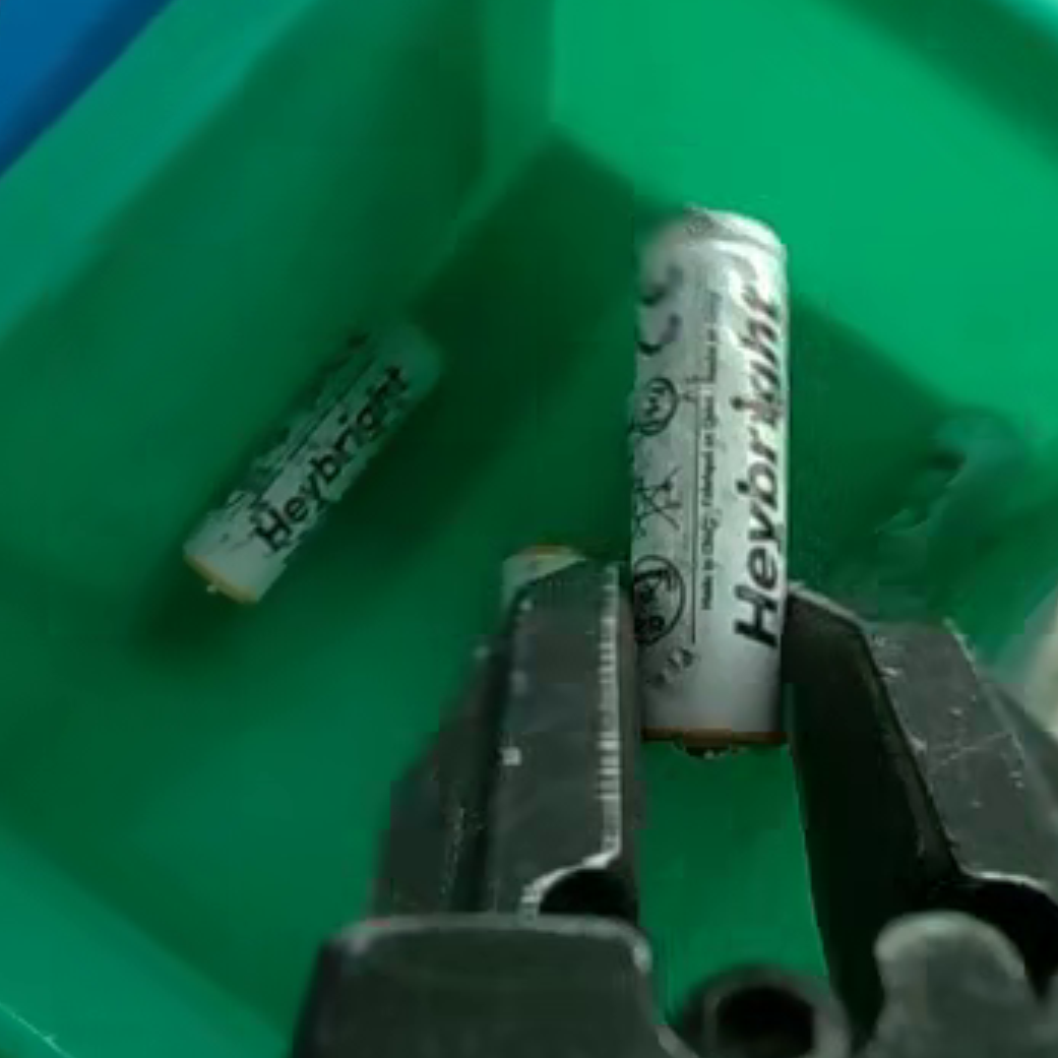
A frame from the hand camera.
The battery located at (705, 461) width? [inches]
Somewhere near 0.6in.
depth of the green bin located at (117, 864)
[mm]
Roughly 174mm from the viewpoint.
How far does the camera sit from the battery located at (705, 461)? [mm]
That's 114mm.
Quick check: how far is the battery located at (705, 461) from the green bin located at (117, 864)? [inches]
My estimate is 4.5in.
